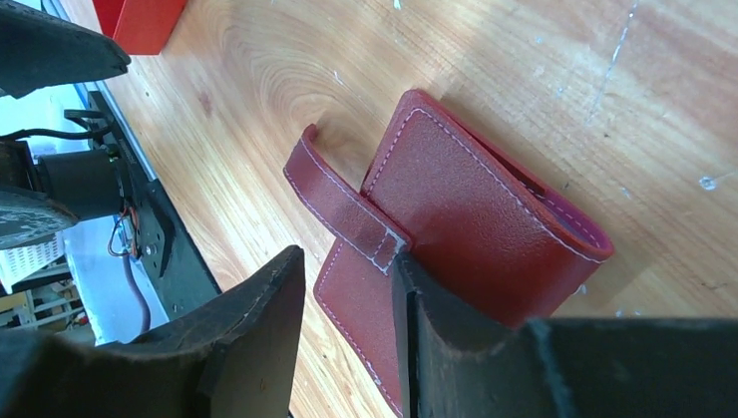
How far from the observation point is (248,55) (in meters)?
0.216

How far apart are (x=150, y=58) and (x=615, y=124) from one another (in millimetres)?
317

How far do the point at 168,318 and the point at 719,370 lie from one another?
1.472 ft

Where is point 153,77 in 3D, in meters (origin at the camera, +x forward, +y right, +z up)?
(0.316, -0.161, 0.098)

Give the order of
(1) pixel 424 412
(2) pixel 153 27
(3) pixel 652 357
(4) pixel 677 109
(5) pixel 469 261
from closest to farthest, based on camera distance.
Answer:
(3) pixel 652 357
(1) pixel 424 412
(4) pixel 677 109
(5) pixel 469 261
(2) pixel 153 27

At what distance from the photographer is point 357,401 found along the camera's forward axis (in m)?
0.213

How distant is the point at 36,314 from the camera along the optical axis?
11.810 feet

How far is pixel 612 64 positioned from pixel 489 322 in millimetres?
70

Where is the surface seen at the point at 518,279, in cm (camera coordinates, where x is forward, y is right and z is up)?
(11.5, 4.0, -1.9)

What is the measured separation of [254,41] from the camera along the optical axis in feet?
0.686

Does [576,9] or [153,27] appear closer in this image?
[576,9]

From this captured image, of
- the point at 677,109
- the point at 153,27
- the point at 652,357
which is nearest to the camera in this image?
the point at 652,357

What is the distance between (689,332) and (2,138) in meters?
0.432

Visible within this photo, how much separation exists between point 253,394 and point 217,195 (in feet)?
0.697

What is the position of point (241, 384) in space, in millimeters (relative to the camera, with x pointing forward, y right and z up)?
(76, -23, -31)

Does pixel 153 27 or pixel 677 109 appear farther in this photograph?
pixel 153 27

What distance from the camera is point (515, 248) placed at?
0.374 feet

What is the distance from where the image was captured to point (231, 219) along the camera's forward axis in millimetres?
271

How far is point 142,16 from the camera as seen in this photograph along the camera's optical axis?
9.73 inches

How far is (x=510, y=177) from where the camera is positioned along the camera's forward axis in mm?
114

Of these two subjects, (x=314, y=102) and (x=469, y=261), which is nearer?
(x=469, y=261)

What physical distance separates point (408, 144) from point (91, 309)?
844 millimetres

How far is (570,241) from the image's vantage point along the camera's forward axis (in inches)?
4.13
